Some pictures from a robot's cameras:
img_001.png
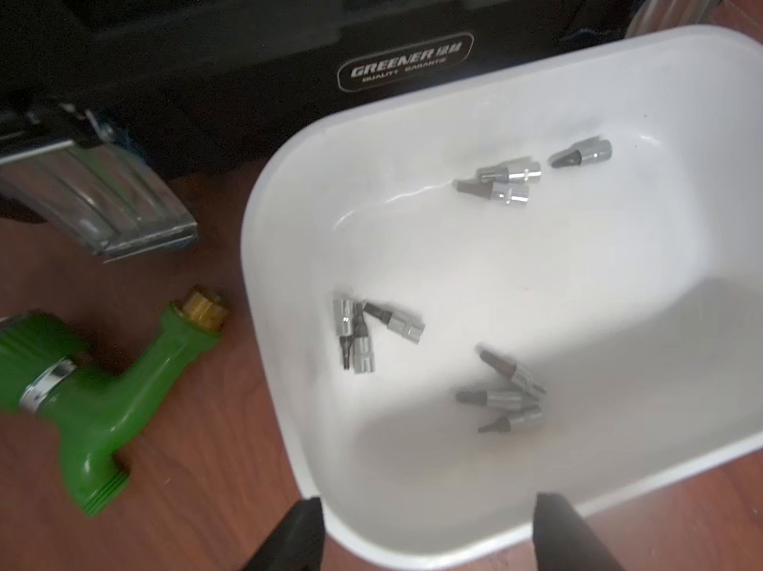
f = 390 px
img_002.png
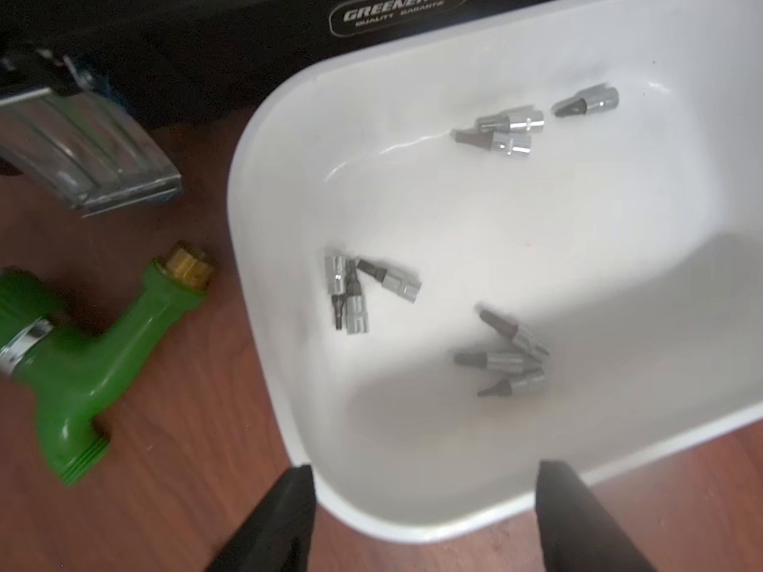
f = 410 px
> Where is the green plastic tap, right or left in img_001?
left
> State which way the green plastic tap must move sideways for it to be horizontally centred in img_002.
right
